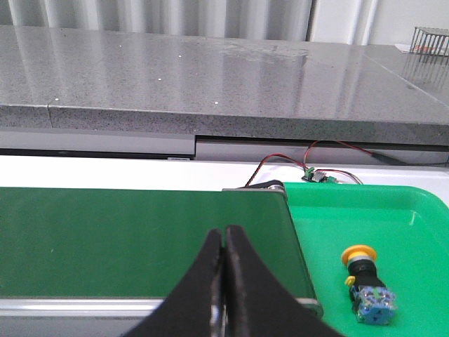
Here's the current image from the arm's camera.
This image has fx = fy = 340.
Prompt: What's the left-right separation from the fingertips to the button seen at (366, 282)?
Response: Right by 0.14 m.

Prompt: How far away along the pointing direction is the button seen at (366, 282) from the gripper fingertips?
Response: 0.19 m.

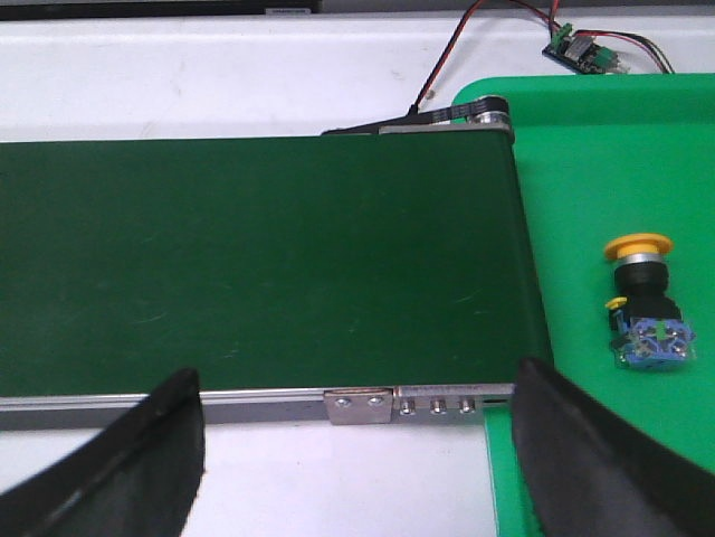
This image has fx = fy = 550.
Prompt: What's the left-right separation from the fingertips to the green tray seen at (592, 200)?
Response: Right by 0.16 m.

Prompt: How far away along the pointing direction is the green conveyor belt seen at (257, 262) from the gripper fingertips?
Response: 0.16 m.

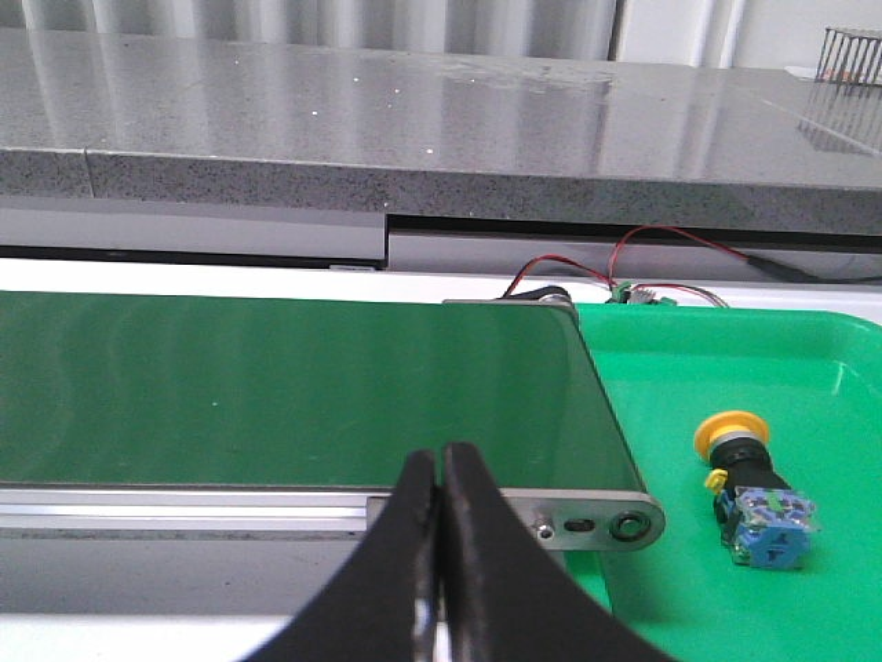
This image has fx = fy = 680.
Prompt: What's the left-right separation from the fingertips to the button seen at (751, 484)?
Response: Right by 0.14 m.

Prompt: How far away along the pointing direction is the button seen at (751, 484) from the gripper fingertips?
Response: 0.18 m.

